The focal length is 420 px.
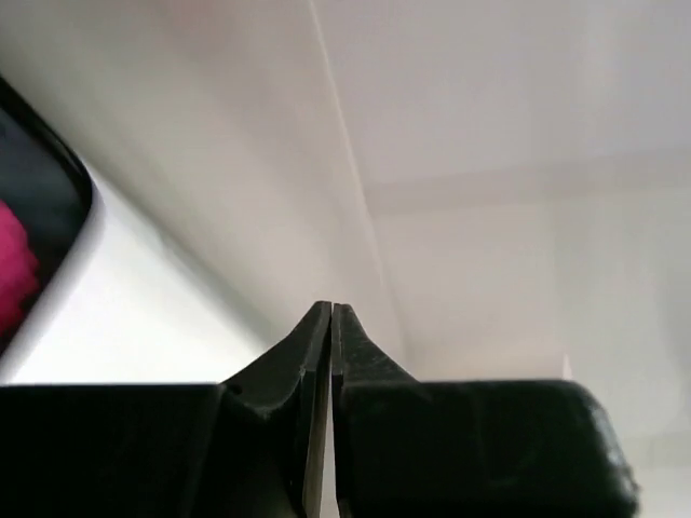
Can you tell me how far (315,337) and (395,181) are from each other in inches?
19.43

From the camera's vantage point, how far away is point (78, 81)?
1.540 feet

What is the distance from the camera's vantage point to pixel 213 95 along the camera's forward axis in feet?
1.585

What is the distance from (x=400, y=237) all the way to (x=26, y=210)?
18.19 inches

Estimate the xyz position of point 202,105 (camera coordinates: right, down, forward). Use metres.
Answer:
(-0.171, -0.187, 0.491)

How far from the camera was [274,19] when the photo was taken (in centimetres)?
42.6

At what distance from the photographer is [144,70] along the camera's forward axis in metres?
0.461

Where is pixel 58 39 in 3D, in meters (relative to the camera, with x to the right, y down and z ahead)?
(-0.303, -0.236, 0.437)

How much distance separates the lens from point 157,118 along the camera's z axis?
1.650 ft

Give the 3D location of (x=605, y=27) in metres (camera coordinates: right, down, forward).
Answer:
(0.259, -0.240, 0.421)

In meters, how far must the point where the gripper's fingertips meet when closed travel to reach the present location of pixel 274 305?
0.650

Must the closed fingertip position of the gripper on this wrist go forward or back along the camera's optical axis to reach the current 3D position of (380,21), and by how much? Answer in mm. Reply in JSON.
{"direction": "forward", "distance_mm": 285}

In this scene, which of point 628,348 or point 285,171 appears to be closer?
point 285,171

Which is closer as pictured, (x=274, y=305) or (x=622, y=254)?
(x=622, y=254)

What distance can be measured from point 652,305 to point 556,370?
0.254 meters

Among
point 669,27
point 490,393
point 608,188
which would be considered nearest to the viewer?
point 490,393

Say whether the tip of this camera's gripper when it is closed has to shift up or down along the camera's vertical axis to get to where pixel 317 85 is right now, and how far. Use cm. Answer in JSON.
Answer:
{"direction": "up", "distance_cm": 22.0}

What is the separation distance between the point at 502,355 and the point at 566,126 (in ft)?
1.704

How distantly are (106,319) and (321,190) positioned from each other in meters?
0.320

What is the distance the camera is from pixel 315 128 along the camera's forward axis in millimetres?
517

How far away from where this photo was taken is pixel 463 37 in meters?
0.441

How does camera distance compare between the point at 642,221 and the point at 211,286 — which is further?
the point at 211,286

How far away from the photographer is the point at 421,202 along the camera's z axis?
60.3cm

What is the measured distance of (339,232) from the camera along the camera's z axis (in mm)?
644

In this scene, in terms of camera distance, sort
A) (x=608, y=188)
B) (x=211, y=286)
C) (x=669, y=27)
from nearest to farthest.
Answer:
1. (x=669, y=27)
2. (x=608, y=188)
3. (x=211, y=286)

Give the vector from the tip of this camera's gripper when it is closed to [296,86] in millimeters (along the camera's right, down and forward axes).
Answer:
(-53, -219, 328)

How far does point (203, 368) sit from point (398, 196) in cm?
40.2
